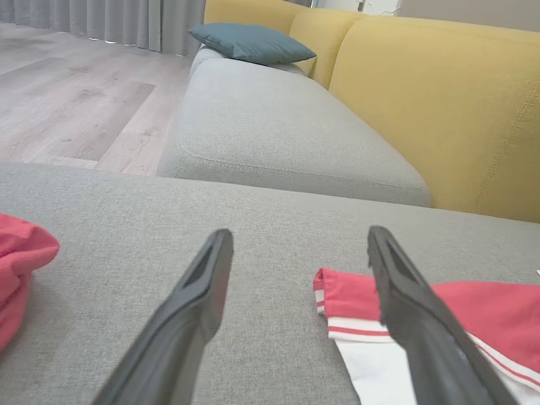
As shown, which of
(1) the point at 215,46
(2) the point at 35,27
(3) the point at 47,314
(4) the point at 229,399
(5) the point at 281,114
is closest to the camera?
(4) the point at 229,399

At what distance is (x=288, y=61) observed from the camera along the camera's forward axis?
5.623ft

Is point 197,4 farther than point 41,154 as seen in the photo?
Yes

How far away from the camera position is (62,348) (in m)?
0.210

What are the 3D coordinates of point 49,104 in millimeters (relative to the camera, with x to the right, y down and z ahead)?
(-978, -438, 1591)

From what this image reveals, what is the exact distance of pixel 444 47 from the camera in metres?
0.814

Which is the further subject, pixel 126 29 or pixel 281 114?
pixel 126 29

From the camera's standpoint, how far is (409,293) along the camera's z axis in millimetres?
74

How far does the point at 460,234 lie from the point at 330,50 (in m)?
1.415

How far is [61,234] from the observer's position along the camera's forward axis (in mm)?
301

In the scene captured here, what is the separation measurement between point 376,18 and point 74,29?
3.043 m

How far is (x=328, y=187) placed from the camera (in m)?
0.646

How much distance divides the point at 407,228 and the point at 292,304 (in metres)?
0.220

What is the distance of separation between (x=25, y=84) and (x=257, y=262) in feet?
6.562

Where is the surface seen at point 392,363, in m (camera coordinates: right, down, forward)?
(0.081, 0.107, 0.217)

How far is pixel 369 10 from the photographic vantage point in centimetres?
199.4

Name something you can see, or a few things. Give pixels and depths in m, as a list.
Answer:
- garment [509,334]: 0.244 m
- yellow backrest [480,102]: 0.662 m

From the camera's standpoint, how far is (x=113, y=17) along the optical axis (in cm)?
322.3
